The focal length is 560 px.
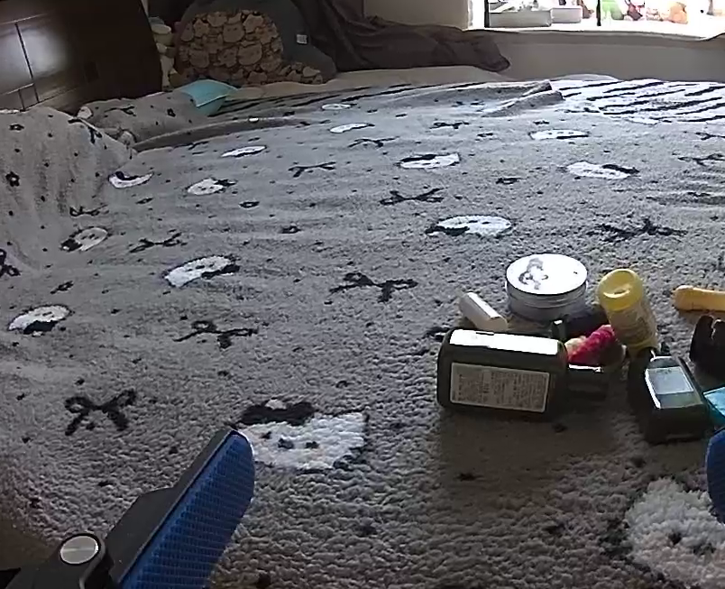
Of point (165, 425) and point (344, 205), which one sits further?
point (344, 205)

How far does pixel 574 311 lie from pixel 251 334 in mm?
277

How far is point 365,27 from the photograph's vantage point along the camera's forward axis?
5.628 ft

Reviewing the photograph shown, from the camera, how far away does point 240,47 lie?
167.9 centimetres

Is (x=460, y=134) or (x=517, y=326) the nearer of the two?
(x=517, y=326)

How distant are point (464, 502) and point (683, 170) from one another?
60.6 centimetres

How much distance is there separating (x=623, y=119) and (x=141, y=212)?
33.79 inches

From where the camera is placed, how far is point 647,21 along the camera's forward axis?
73.88 inches

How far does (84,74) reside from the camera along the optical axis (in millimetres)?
1409

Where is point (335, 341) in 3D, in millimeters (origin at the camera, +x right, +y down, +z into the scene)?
(-22, 38, 457)

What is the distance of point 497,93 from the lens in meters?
1.20

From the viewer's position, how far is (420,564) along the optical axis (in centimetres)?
26.8

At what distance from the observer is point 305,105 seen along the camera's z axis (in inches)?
54.49

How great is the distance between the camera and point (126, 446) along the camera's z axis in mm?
380

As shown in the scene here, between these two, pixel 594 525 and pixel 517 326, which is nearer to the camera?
pixel 594 525

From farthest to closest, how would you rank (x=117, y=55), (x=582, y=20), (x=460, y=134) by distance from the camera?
(x=582, y=20) → (x=117, y=55) → (x=460, y=134)

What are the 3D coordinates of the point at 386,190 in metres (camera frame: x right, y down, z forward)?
(0.031, -0.142, 0.755)

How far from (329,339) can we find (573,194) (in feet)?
1.23

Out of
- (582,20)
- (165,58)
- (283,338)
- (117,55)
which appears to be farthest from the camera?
(582,20)

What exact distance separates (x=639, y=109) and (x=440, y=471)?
1.01 m

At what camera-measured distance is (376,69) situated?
68.55 inches

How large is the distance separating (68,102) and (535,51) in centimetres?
147.6

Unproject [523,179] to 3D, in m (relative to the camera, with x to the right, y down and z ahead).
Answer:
(0.211, -0.153, 0.704)
